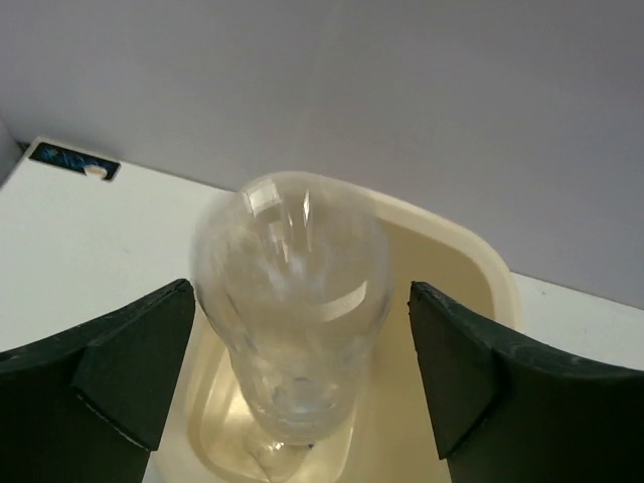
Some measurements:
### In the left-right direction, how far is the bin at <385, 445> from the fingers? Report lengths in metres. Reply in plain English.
Approximately 0.075m to the right.

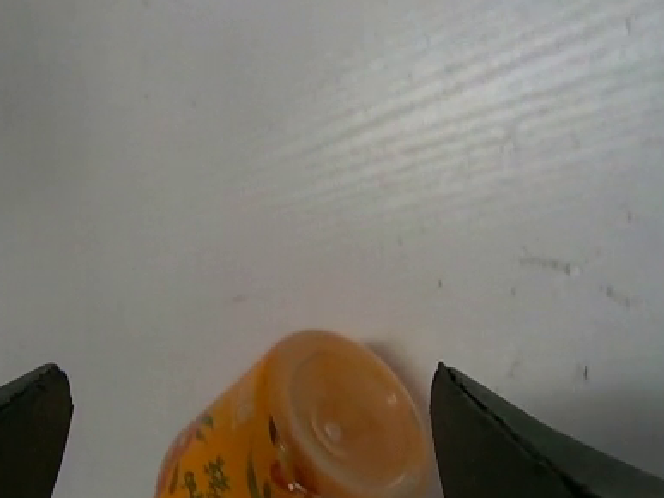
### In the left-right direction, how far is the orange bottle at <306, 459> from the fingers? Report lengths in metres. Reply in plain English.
Approximately 0.014m to the right.

